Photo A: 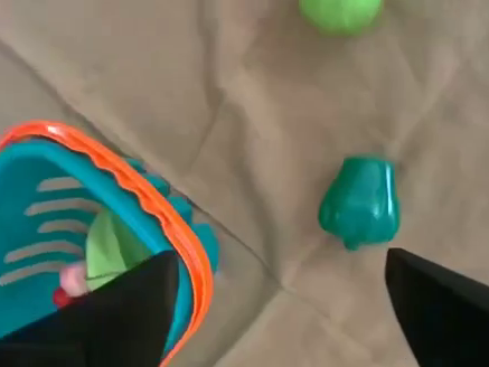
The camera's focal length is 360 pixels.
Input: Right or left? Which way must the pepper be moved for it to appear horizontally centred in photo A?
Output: left
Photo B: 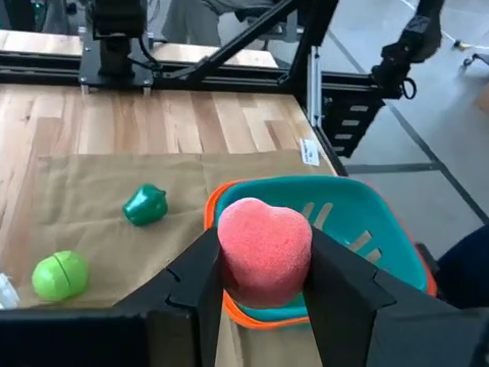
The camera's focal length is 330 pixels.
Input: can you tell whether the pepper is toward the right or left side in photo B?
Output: left
